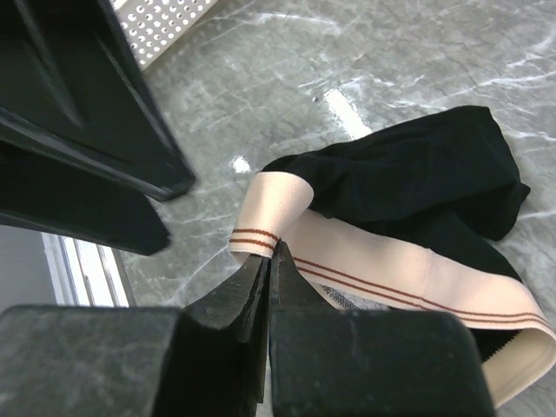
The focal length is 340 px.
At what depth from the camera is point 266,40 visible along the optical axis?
349mm

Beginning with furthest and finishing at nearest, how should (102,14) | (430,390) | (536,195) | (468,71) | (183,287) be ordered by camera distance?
(183,287), (468,71), (536,195), (102,14), (430,390)

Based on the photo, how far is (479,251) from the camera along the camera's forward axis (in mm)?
218

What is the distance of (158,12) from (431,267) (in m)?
0.345

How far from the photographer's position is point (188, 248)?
0.327m

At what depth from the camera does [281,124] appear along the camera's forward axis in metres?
0.320

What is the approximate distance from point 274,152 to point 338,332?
0.290 metres

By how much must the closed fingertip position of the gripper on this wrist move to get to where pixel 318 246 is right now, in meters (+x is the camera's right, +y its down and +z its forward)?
(0.023, 0.002, 0.031)

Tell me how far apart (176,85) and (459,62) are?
0.934 feet

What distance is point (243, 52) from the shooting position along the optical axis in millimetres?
357

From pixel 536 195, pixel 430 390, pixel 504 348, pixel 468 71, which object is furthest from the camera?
pixel 468 71

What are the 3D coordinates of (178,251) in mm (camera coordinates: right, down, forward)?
(-103, 43, 330)

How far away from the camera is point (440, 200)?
0.215m

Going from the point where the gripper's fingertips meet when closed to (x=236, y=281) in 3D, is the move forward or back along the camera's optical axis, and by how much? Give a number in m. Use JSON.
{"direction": "back", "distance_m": 0.052}

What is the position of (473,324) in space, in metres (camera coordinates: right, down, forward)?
(0.112, 0.070, 0.200)

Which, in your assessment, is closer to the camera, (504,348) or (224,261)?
(504,348)

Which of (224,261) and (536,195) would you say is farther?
(224,261)

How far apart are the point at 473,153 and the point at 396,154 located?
0.174ft

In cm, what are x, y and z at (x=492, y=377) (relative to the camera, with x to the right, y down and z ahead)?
(12.4, 10.2, 20.2)

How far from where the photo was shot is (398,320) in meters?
0.033

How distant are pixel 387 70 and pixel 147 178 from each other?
25.7cm

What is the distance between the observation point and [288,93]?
0.325 metres

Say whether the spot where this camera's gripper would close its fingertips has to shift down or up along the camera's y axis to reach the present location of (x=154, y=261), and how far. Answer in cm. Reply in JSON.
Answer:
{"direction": "down", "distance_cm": 3.6}

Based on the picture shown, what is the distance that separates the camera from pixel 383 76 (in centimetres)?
29.3

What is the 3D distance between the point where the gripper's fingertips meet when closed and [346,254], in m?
0.059

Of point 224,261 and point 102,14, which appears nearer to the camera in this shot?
point 102,14

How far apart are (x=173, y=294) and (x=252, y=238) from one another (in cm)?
22.9
